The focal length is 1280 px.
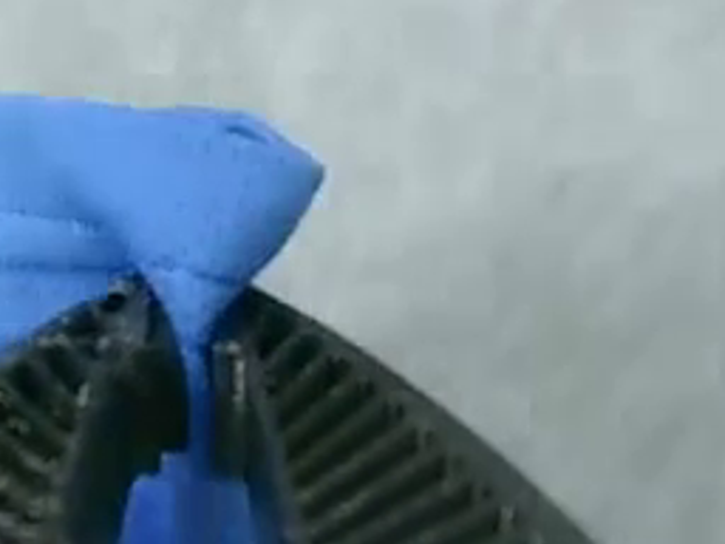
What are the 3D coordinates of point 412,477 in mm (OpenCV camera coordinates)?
(4, 16, 105)

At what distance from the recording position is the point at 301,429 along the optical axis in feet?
0.364

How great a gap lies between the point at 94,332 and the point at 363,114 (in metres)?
0.274

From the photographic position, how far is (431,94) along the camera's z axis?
39.3 centimetres

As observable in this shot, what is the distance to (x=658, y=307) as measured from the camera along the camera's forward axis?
1.207 ft

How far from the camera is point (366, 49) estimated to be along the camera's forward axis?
0.398m

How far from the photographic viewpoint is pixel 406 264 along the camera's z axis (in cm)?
37.4

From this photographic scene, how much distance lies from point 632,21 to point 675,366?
109mm

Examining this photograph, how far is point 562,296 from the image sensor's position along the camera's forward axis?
14.56 inches

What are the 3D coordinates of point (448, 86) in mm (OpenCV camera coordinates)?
(27, -57, 393)

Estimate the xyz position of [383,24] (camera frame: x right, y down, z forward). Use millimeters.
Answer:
(7, -78, 402)

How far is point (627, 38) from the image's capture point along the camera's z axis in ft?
1.304

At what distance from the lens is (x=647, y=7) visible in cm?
40.1

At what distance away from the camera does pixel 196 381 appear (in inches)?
5.27

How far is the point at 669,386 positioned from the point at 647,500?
1.21 inches

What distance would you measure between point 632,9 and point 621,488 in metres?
0.146
